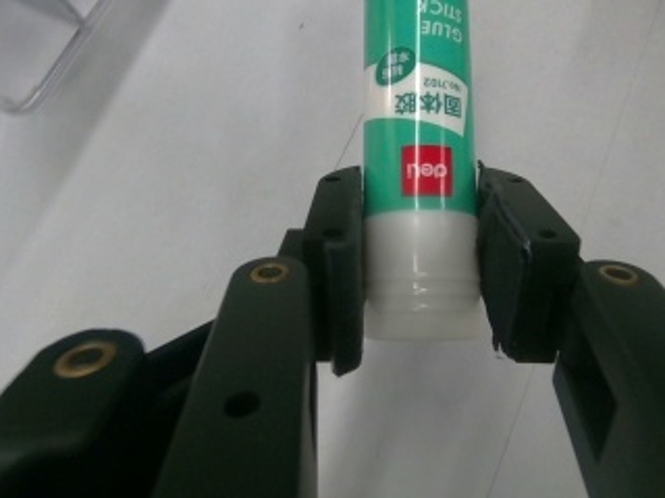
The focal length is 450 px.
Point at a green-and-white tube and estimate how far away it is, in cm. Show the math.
Pixel: (420, 185)
Endpoints: (364, 169), (474, 168)
Size in pixels = sqrt((474 - 364)^2 + (169 - 168)^2) = 110 px
Real size ≈ 2.1 cm
Distance from the camera = focal length * real size / size in pixels = 450 * 2.1 / 110 = 8.6 cm
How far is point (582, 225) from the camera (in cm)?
16.7
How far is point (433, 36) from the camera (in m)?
0.086
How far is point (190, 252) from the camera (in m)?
0.158
